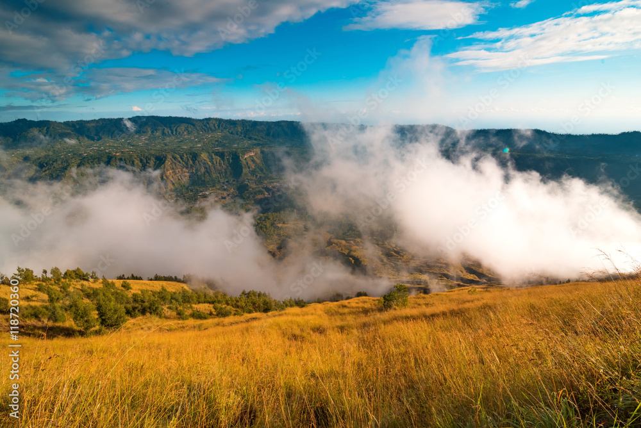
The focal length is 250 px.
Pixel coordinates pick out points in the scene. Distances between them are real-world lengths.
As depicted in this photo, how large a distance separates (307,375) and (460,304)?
14.6 meters

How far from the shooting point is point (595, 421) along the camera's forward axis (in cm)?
214

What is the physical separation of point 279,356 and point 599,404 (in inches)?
200

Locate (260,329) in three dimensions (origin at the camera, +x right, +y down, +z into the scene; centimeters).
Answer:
(-317, 609, 1301)

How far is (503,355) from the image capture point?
3.83 m

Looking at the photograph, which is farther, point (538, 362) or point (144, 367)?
point (144, 367)

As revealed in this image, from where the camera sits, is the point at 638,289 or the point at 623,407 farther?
the point at 638,289

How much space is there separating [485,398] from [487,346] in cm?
198

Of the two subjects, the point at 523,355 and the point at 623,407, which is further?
the point at 523,355

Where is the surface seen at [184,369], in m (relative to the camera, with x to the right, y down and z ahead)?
(-2.43, 2.79, 4.41)

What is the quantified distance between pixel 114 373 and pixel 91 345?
4472 mm

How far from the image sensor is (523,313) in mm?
7094

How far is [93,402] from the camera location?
9.82 feet

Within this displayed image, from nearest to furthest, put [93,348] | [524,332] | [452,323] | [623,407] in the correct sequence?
[623,407] < [524,332] < [93,348] < [452,323]

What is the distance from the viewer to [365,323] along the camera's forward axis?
1302 centimetres

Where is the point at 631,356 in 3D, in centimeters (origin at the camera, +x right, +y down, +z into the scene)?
(333, 152, 263)

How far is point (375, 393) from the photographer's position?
3.62 m

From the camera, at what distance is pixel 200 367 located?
437 centimetres

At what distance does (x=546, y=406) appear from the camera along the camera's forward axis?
2.41 metres

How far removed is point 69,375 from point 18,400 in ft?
2.13

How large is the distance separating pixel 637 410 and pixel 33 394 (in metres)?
6.18

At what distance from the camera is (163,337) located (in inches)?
471

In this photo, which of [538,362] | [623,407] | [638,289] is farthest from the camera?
[638,289]
